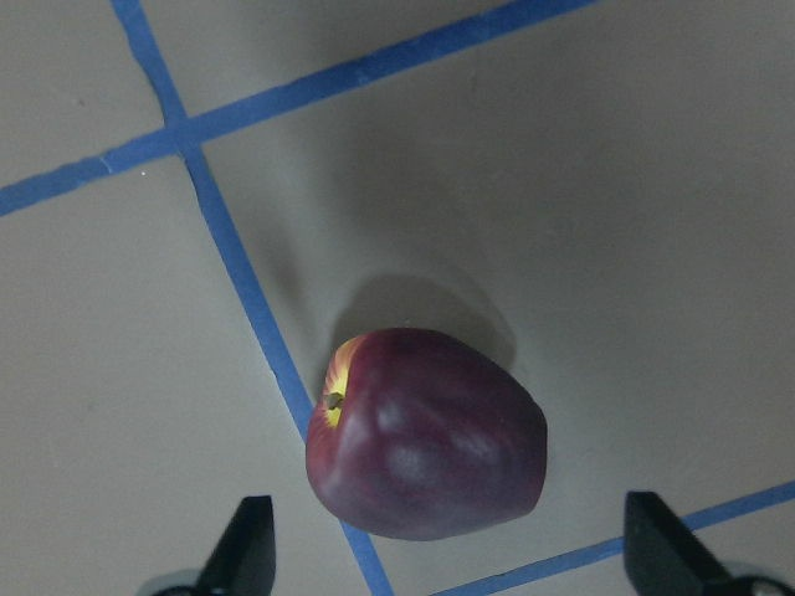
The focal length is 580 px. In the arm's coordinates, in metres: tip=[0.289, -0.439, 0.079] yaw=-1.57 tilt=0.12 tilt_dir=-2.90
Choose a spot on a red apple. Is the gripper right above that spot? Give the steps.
Red apple: at (426, 443)
Going straight down, the gripper lands at: (438, 467)
Gap right in the picture: about -0.004 m
Gap up in the picture: about 0.008 m
Picture right, in the arm's axes = (cos(yaw), sin(yaw)) = (cos(-1.57), sin(-1.57)) = (0.001, -1.000)
Picture up, in the arm's axes = (-sin(yaw), cos(yaw)) = (1.000, 0.001)
Move = gap right * picture right + gap up * picture up = -0.004 * (0.001, -1.000) + 0.008 * (1.000, 0.001) = (0.008, 0.004) m
New position = tip + move = (0.289, -0.439) + (0.008, 0.004) = (0.297, -0.435) m
Distance to move = sqrt(0.008^2 + 0.004^2) = 0.009 m
Lined up (within 0.02 m)? 0.009 < 0.02, so yes
